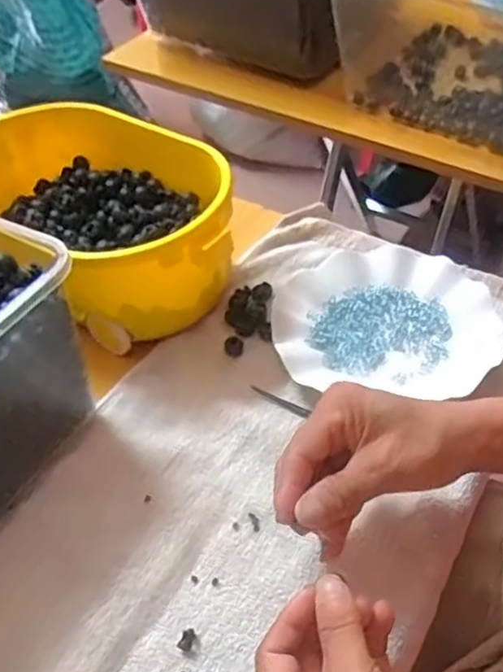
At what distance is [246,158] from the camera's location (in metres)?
1.737

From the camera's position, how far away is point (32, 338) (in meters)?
0.426

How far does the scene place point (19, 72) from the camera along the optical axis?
1660 millimetres

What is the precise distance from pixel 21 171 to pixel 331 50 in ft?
1.365

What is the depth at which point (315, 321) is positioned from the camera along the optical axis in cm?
55.2

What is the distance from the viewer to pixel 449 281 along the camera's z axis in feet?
1.863

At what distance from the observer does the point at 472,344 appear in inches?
20.58

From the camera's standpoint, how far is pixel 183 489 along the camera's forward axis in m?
0.460

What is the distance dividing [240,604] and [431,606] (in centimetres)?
12.7

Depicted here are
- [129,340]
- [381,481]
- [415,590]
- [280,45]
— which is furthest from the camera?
[280,45]

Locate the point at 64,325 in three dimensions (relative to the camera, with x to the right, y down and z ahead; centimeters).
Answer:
(-11.5, -0.1, 44.5)

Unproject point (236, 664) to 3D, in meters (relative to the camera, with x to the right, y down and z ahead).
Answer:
(-0.010, 0.198, 0.364)

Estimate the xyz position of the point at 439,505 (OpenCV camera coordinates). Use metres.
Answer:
(0.132, 0.119, 0.424)

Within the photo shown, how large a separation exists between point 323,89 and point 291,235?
1.054 ft

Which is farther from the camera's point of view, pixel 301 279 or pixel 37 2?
pixel 37 2

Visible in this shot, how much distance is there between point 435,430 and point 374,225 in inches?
44.58

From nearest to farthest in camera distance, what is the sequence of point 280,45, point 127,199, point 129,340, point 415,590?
1. point 415,590
2. point 129,340
3. point 127,199
4. point 280,45

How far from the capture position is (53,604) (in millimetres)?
410

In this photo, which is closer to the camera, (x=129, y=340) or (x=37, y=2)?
(x=129, y=340)

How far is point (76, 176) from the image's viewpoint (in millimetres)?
640

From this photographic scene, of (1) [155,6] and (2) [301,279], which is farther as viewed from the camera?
(1) [155,6]

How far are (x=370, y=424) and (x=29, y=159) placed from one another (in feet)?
1.436

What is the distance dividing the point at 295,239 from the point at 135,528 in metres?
0.332
